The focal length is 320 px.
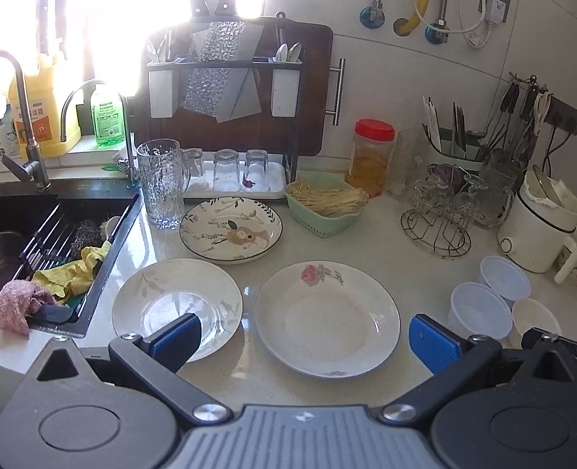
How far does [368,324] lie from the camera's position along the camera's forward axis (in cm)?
44.5

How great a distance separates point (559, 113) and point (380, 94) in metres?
0.615

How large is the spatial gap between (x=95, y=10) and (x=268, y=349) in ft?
3.046

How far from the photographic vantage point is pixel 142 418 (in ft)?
0.174

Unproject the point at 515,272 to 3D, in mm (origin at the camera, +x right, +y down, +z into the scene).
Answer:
(449, 73, 520)

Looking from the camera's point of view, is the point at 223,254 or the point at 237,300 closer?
the point at 237,300

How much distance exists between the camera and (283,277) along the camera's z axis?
0.476 meters

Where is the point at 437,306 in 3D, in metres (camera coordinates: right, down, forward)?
(0.250, 0.121, 0.491)

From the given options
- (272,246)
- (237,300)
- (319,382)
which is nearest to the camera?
(319,382)

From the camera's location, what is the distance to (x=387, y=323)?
0.428 metres

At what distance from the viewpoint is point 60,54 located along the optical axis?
23.18 inches

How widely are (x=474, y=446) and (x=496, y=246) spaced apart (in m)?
0.750

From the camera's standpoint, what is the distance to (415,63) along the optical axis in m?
0.634

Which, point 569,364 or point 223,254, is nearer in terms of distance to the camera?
point 569,364

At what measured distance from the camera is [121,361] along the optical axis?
2.96 inches

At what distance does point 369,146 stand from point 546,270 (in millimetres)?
516

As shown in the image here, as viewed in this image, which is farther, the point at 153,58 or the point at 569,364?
the point at 153,58

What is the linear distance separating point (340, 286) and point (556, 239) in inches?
19.40

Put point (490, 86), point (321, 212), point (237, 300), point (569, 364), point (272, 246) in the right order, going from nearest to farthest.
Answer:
point (569, 364) → point (237, 300) → point (272, 246) → point (321, 212) → point (490, 86)

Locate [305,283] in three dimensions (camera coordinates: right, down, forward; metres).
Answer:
(0.026, 0.075, 0.491)

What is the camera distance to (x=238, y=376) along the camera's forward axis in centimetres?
37.3

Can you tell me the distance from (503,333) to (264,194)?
0.519 meters

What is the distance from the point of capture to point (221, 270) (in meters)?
0.465
